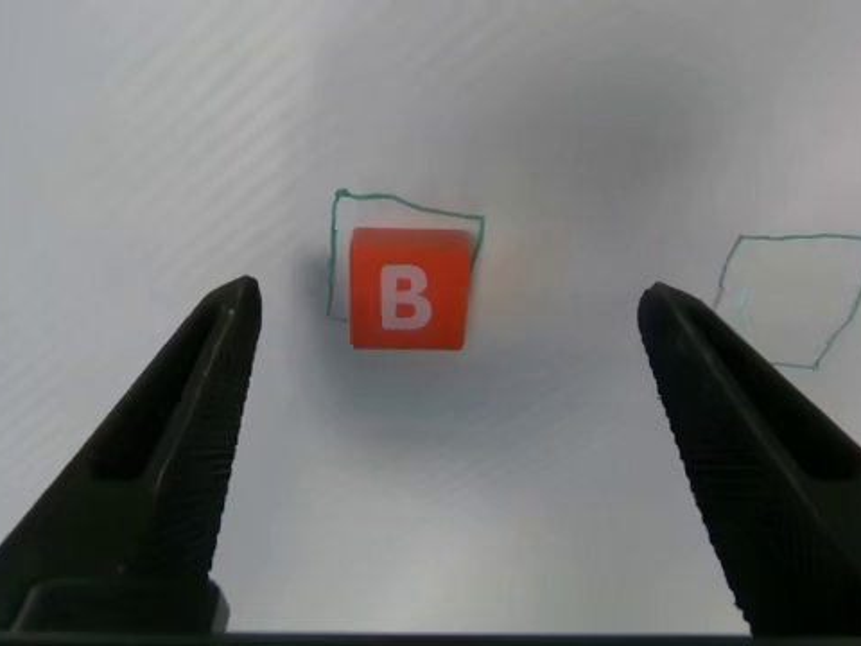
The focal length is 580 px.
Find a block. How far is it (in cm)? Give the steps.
Pixel: (408, 261)
Edges: (408, 348), (411, 229)
Apparent size = √((411 - 408)² + (348 - 229)²) = 119 px
True size ≈ 3.1 cm
Distance = focal length · true size / apparent size = 580 · 3.1 / 119 = 15.1 cm
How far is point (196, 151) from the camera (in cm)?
14.6
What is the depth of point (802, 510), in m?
0.071
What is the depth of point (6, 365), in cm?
17.2
